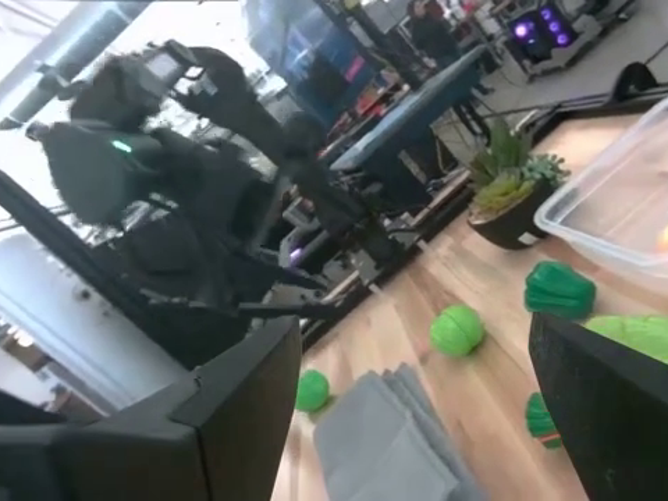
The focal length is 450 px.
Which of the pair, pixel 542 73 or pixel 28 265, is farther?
pixel 542 73

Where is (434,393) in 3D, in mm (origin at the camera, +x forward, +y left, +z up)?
(419, -96, -135)

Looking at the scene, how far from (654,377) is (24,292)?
4.342 metres

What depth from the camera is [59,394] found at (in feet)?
12.115

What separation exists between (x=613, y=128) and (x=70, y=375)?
4128 millimetres

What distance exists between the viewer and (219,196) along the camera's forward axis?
38.1 cm

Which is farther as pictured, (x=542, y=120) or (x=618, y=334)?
(x=542, y=120)

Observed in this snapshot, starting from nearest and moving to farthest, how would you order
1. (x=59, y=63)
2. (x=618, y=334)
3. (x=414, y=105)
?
(x=618, y=334)
(x=414, y=105)
(x=59, y=63)

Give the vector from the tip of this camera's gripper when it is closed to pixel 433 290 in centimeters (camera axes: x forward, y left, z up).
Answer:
(48.5, -11.3, -3.4)

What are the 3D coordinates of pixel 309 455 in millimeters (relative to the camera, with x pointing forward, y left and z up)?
(506, 26, -229)

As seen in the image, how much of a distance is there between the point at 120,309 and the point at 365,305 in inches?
15.54

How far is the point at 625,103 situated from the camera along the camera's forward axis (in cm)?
55.1

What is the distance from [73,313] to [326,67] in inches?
135.49

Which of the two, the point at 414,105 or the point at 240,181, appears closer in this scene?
the point at 240,181

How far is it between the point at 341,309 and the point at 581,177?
0.476 metres

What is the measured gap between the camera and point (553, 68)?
14.811ft

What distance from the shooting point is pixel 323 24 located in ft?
3.327

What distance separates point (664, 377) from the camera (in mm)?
66

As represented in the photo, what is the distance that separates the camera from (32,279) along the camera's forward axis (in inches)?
145.40

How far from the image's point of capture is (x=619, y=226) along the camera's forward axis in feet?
1.299

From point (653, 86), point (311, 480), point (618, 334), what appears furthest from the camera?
point (653, 86)

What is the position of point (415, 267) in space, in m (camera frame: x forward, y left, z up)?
(0.704, -0.129, -0.027)

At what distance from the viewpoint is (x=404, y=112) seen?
1.158 metres

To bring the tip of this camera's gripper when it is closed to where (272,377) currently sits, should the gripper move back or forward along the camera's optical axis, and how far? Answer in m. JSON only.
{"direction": "back", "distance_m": 0.023}

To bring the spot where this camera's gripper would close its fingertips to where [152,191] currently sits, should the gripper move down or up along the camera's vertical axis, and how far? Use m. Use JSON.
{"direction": "up", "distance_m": 0.064}

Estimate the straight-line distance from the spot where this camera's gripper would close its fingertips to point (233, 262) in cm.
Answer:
29.5

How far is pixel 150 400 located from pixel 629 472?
7.5 cm
